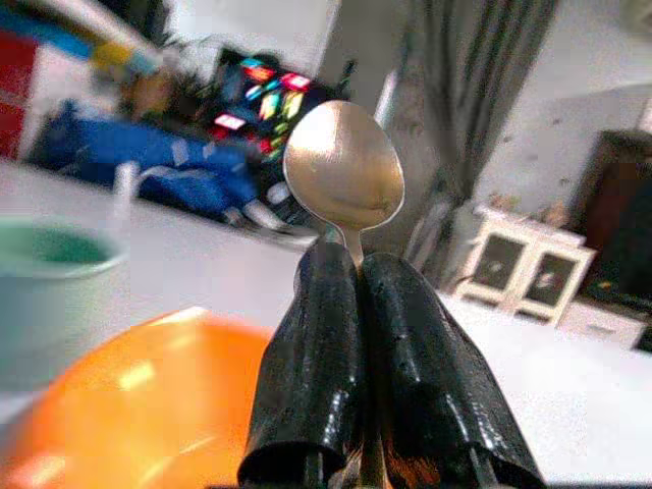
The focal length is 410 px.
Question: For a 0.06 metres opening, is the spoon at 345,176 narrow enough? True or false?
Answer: True

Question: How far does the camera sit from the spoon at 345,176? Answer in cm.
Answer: 13.2 centimetres

